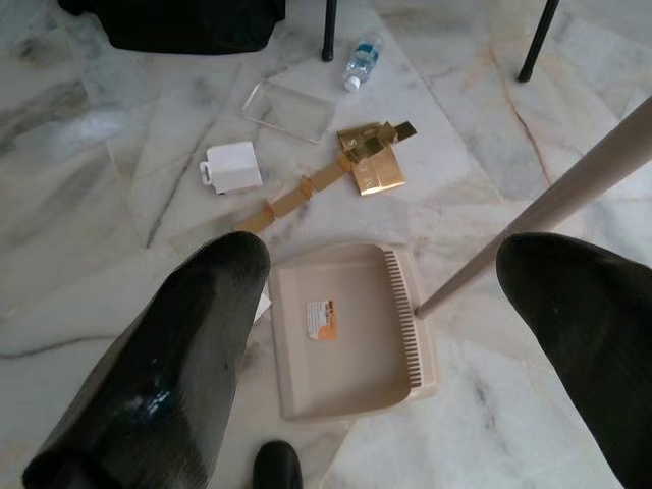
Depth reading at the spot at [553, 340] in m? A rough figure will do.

0.08 m

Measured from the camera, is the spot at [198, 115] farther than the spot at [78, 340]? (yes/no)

yes

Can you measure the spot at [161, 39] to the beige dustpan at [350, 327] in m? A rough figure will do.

0.68 m

